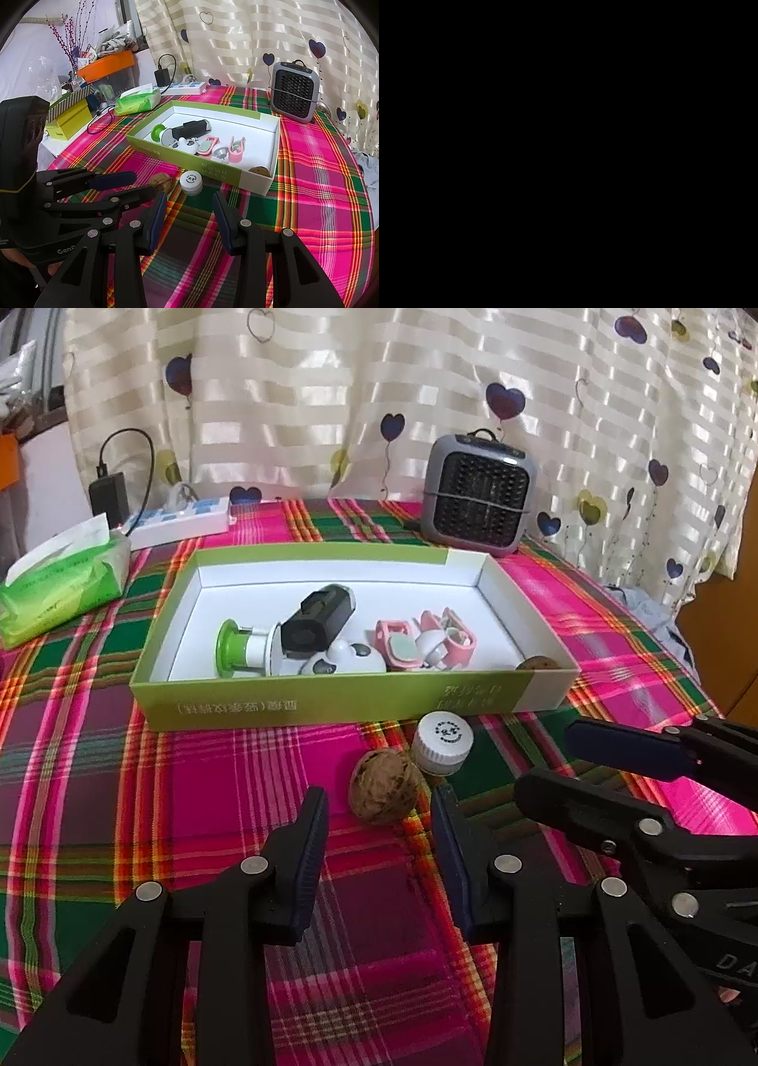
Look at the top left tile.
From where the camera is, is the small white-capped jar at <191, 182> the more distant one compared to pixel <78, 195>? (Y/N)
N.

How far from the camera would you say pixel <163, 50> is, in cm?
44.1 cm.

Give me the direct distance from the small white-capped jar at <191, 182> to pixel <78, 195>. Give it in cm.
20.5 cm.

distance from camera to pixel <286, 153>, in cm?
20.2 cm.

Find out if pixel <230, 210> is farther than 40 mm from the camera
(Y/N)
Y.

